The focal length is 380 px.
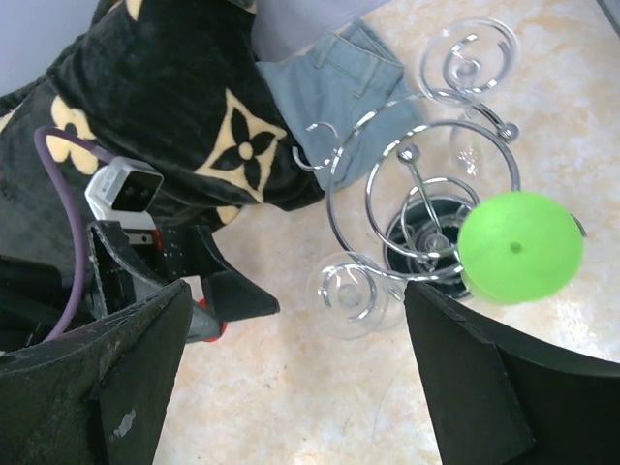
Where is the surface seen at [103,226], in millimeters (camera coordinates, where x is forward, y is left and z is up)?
(272, 149, 7)

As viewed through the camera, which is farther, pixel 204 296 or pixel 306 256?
pixel 306 256

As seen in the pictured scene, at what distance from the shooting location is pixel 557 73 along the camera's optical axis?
49.1cm

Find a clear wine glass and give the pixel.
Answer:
(347, 294)

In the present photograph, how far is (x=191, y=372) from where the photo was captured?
24.97 inches

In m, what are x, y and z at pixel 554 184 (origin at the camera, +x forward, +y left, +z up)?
(0.467, -0.304, 0.064)

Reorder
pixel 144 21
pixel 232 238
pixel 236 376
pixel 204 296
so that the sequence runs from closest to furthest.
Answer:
pixel 204 296, pixel 144 21, pixel 236 376, pixel 232 238

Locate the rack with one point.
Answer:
(426, 184)

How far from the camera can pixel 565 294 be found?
44.0cm

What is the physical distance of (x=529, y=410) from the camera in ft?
0.227

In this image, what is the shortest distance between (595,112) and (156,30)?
21.86 inches

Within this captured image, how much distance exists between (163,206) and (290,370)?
316 millimetres

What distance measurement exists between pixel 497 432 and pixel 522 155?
19.43 inches

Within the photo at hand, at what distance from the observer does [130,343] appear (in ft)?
0.313

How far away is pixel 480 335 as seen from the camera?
0.091 metres

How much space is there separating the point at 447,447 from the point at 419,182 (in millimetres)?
209

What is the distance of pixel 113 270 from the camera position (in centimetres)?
27.5

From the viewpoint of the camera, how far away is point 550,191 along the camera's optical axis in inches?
18.39

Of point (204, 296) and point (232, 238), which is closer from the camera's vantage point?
point (204, 296)
